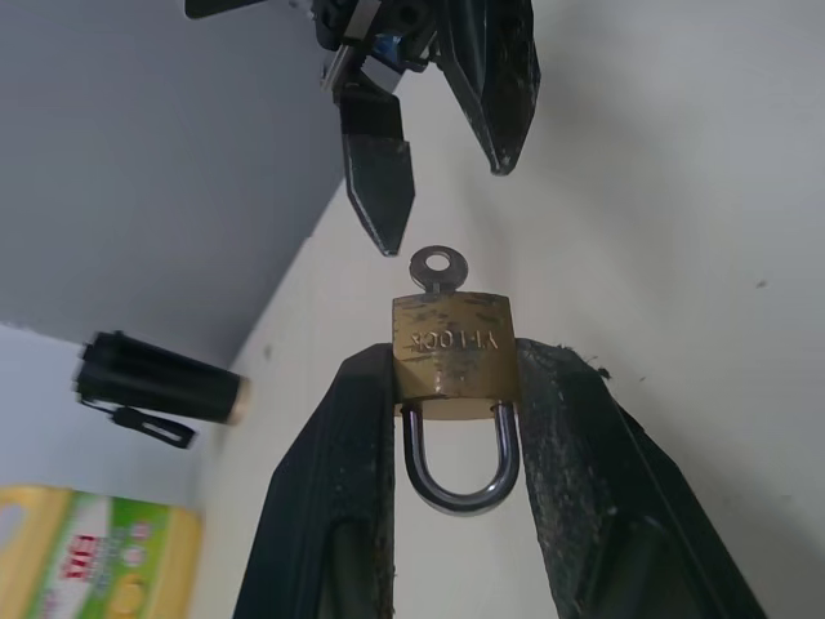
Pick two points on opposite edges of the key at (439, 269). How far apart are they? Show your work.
Physical size ~ 1.3 cm
Endpoints: (409, 269), (467, 269)
Size in the image = 467 - 409 = 58 px
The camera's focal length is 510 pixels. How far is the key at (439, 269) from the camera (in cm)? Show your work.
Depth = focal length * physical size / size in the image = 510 * 1.3 / 58 = 11.4 cm
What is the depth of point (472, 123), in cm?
13.6
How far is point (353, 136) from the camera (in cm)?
19.5
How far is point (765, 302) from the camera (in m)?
0.14
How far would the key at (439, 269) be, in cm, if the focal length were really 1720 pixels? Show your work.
Depth = focal length * physical size / size in the image = 1720 * 1.3 / 58 = 38.6 cm
